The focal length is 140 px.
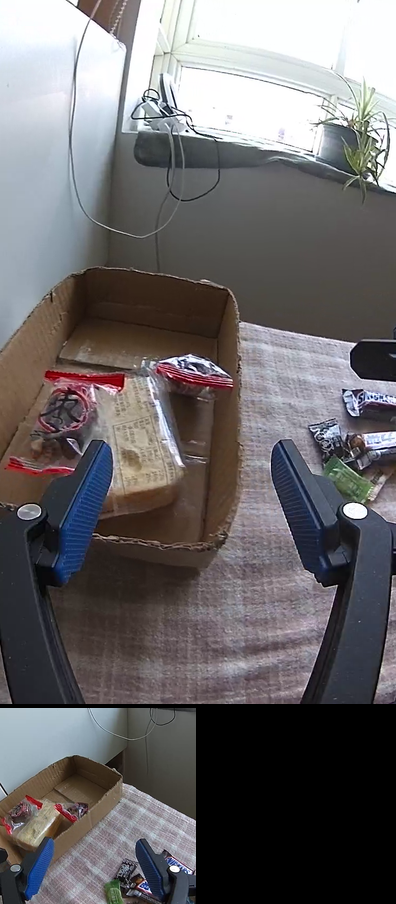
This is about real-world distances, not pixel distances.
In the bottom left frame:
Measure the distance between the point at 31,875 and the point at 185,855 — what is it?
256 mm

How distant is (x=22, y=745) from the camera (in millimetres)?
293

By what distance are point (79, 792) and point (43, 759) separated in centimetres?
15.1

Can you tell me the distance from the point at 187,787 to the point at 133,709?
0.46m

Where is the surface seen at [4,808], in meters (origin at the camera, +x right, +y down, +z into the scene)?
(-0.211, 0.007, 0.275)

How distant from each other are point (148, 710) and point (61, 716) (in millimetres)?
397

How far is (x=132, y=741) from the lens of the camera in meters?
0.67

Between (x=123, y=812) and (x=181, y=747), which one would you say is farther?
(x=181, y=747)

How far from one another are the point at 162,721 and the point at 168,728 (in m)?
0.04

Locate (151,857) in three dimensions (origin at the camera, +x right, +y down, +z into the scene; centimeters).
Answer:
(3.6, 3.5, 8.8)

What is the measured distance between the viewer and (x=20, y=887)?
61mm

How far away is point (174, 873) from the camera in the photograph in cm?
6.8

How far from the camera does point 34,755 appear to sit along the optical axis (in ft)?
1.10

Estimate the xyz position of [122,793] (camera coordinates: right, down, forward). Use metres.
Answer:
(0.057, -0.030, 0.328)

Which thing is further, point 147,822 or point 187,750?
point 187,750

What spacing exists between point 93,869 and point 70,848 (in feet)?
0.20

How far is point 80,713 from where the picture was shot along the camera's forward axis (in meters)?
0.38

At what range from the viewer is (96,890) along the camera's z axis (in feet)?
0.66

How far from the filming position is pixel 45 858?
9.6 centimetres

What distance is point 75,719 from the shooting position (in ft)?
1.25

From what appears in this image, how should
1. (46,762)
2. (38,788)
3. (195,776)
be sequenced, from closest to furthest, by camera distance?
1. (38,788)
2. (46,762)
3. (195,776)

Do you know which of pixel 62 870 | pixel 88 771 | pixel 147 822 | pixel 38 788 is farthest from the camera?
pixel 88 771
